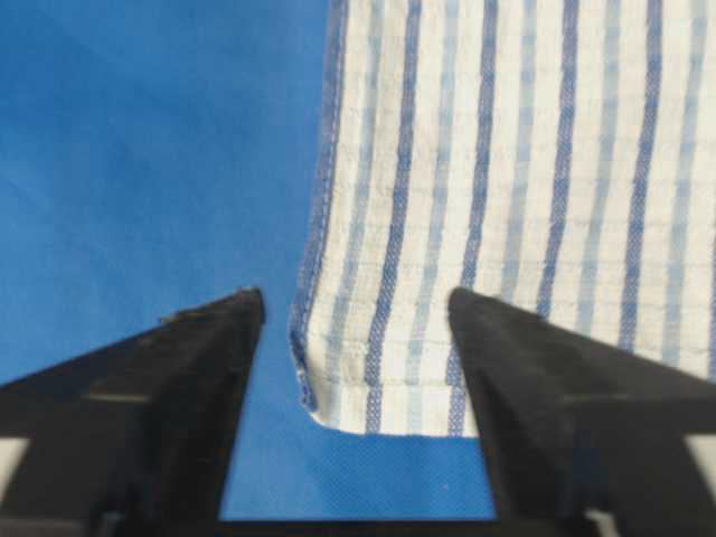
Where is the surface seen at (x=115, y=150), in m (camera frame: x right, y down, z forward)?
(-0.086, -0.047, 0.264)

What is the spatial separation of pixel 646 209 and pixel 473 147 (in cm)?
5.9

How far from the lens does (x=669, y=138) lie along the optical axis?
23.6 cm

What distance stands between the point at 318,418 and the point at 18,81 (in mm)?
168

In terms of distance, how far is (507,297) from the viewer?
0.240 meters

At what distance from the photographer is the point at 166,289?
25.7 centimetres

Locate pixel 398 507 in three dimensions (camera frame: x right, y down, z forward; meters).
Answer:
(0.015, 0.075, 0.239)

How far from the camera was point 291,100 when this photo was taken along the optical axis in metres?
0.257

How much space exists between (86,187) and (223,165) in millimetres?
52

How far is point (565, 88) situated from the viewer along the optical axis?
0.795 feet

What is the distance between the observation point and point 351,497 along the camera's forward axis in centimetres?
24.1

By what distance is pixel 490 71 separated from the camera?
24.7 centimetres

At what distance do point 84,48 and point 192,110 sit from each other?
1.94 inches

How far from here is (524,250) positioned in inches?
9.44

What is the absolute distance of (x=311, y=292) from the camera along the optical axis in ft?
0.817

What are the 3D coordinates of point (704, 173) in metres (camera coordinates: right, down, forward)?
(0.113, -0.034, 0.233)

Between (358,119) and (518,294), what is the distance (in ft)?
0.267
